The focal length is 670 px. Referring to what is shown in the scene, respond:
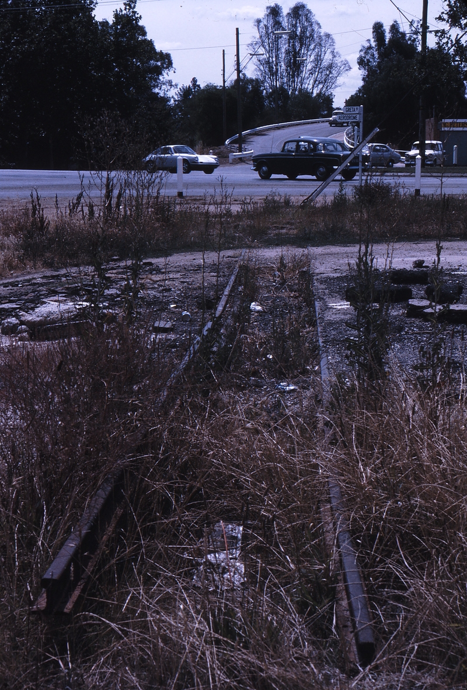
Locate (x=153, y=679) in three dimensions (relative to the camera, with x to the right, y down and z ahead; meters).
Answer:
(-0.24, 1.02, 2.06)

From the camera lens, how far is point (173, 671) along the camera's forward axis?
2043mm

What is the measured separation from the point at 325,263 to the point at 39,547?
28.4 feet

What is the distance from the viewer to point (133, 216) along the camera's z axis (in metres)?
11.8

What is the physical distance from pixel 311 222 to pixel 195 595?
41.2 feet

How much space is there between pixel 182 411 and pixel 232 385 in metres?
0.87

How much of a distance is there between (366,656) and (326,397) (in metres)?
2.20

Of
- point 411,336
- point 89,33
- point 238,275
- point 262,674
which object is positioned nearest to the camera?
point 262,674

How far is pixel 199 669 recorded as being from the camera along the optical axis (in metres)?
2.04

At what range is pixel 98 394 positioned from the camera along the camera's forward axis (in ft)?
11.5

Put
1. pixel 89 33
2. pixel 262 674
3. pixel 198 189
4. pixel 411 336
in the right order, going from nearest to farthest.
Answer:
pixel 262 674
pixel 411 336
pixel 198 189
pixel 89 33

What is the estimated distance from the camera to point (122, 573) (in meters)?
2.60

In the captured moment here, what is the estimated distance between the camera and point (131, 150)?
11.5m

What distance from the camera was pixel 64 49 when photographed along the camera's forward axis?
135 ft

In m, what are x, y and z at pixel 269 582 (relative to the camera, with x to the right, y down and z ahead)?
(0.14, 0.90, 2.56)

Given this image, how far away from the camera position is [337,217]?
14.2m

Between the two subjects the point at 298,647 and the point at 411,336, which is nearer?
the point at 298,647

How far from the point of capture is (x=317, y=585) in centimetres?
245

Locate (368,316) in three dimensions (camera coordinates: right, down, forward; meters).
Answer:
(0.90, -0.19, 4.47)

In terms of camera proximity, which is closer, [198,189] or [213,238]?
[213,238]

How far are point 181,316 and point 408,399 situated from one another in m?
3.88

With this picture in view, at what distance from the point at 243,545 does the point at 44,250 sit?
9.34 meters

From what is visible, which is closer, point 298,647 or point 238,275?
point 298,647
